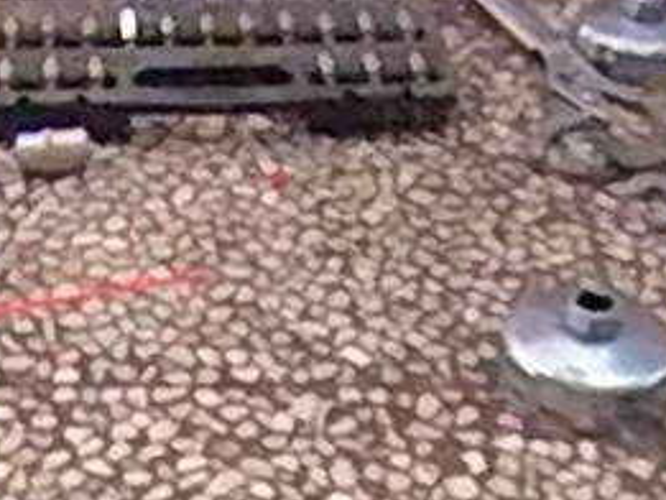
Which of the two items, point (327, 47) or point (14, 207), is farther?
point (327, 47)

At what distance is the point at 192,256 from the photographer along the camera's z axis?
2.693 ft

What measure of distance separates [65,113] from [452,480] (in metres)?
0.314

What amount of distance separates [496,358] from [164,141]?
0.235 meters

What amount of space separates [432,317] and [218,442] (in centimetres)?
13.1

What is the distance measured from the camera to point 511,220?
0.854m

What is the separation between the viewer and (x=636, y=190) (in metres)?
0.878

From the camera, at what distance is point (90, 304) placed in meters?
0.785

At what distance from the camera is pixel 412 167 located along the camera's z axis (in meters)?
0.882

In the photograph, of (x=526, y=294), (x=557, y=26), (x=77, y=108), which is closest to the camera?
(x=526, y=294)

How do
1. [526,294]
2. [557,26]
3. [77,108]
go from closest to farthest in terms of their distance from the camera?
1. [526,294]
2. [77,108]
3. [557,26]

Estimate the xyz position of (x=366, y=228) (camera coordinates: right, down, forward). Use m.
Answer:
(0.016, -0.011, 0.842)

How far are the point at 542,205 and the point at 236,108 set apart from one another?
170 millimetres

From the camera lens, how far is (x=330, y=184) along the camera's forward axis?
86.7 cm

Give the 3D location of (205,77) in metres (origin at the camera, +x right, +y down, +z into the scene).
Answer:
(-0.070, -0.095, 0.906)

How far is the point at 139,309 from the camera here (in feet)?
2.562

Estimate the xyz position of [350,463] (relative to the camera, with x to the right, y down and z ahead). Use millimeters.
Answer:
(7, 90, 709)

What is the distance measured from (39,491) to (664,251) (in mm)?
349

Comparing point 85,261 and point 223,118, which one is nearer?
point 85,261

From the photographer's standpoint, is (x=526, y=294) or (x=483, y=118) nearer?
(x=526, y=294)

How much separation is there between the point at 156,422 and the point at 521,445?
15.6 centimetres

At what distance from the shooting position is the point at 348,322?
2.569 feet

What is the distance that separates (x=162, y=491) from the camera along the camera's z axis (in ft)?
2.258
